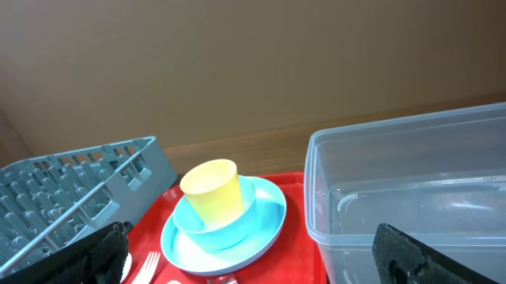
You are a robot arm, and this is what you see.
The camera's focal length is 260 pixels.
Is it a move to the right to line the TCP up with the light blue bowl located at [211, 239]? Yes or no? no
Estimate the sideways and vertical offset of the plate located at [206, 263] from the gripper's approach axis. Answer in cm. left: 5.5 centimeters and down: 19.8 centimeters
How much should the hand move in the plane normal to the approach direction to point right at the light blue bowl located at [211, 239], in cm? left: 4.8 centimeters and down: 16.5 centimeters
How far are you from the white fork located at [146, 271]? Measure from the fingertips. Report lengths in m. approx. 0.307 meters
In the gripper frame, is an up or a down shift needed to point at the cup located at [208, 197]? down
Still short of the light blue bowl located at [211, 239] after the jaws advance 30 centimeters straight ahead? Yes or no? no
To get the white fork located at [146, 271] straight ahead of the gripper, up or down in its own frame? down
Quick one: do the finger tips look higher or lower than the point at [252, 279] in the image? higher
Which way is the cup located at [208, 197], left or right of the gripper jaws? left
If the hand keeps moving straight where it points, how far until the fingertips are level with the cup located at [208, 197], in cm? approx. 18.0 centimeters
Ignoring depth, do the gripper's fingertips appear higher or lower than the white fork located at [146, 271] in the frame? higher
